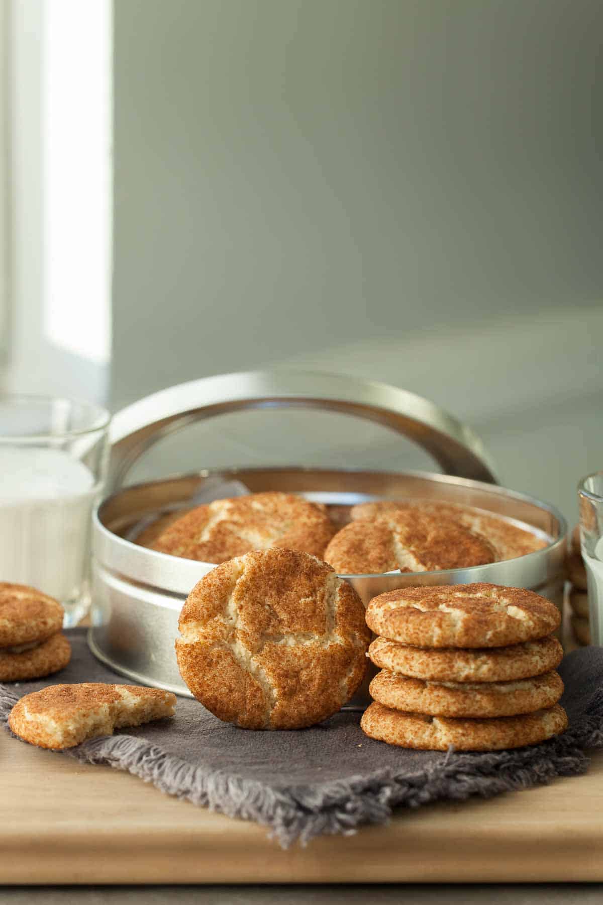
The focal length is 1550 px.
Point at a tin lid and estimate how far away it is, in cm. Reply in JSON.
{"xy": [297, 395], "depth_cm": 67.6}
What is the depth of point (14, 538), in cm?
67.1
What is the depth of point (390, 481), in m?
0.732
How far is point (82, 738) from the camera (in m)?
0.526
